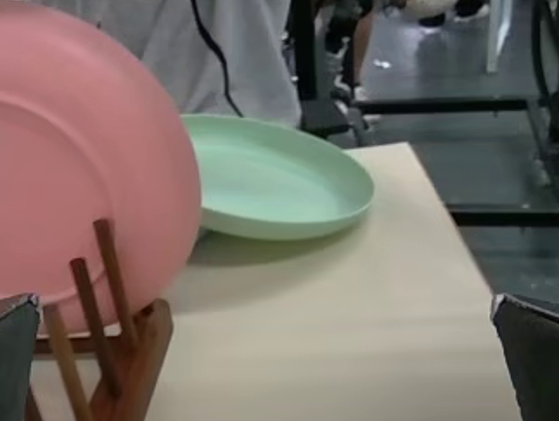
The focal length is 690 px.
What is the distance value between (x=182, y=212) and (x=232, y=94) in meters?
0.797

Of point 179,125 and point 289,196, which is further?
point 289,196

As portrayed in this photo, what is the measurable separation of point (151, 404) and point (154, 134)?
0.465ft

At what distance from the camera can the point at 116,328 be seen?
0.402 metres

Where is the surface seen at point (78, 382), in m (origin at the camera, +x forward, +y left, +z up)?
(0.292, 0.089, -0.076)

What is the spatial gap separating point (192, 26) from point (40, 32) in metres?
0.815

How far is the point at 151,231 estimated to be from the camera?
0.357m

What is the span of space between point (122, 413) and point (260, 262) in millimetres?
178

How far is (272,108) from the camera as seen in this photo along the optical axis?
1156 mm

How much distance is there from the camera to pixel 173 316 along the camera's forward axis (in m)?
0.429

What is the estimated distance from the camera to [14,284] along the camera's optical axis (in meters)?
0.374

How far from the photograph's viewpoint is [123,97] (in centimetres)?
32.9

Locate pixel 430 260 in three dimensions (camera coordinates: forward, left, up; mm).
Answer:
(460, -97, -34)

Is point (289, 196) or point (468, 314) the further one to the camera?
point (289, 196)

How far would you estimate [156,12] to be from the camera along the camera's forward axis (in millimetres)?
1097

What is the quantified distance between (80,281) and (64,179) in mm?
56

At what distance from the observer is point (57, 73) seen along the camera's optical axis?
32.0 centimetres

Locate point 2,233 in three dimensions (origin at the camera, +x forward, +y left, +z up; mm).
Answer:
(359, 150, -12)

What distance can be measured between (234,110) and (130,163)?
0.808 metres

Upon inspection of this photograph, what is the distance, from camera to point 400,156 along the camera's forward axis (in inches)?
24.31
